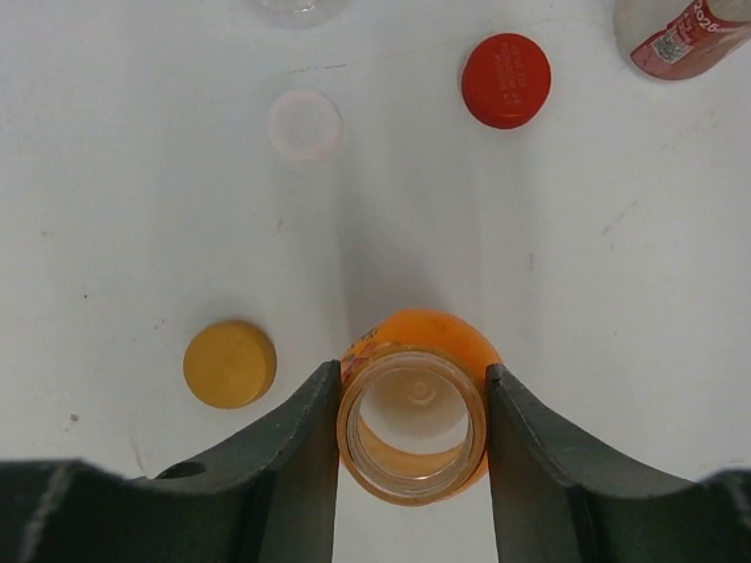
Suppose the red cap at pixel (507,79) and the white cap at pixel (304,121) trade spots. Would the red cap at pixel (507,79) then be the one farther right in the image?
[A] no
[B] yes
[A]

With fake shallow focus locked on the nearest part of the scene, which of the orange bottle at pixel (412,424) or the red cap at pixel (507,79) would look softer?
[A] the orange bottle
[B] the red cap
[B]

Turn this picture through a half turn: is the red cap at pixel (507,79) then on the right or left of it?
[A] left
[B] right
[A]

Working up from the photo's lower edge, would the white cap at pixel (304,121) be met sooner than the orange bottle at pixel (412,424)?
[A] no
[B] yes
[A]

